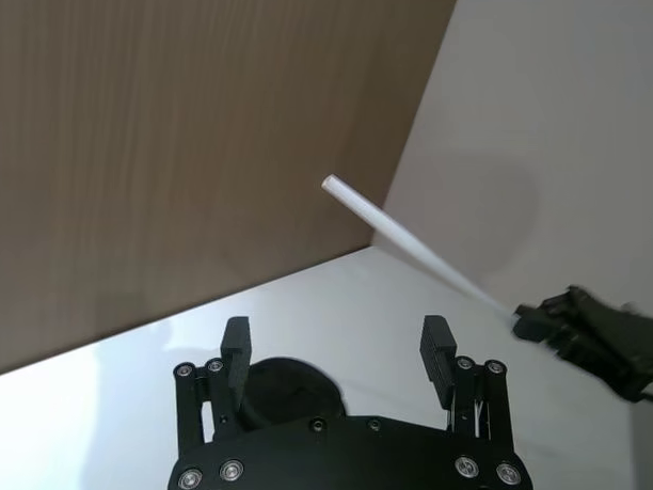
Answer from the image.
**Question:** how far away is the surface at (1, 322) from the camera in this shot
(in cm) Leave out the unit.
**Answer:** 33.2

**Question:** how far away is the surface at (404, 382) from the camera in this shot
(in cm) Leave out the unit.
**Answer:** 46.3

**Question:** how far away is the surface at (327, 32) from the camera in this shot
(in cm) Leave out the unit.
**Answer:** 46.6

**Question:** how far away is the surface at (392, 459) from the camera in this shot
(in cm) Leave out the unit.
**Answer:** 11.4

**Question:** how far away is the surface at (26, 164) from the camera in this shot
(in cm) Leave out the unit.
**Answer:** 29.5

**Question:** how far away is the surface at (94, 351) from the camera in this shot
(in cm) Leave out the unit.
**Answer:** 40.0

